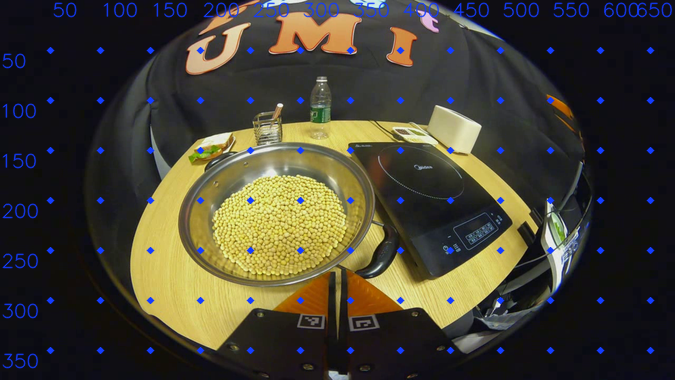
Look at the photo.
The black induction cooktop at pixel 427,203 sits 10 inches from the camera.
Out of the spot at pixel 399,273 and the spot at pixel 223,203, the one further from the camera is the spot at pixel 223,203.
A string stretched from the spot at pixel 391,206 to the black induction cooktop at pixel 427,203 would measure 3 inches.
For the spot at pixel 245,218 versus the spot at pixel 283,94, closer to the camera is the spot at pixel 245,218.
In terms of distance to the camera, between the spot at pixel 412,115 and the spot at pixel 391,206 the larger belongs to the spot at pixel 412,115.
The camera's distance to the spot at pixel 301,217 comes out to 9 inches.
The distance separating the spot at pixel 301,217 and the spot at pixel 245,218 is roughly 4 inches.
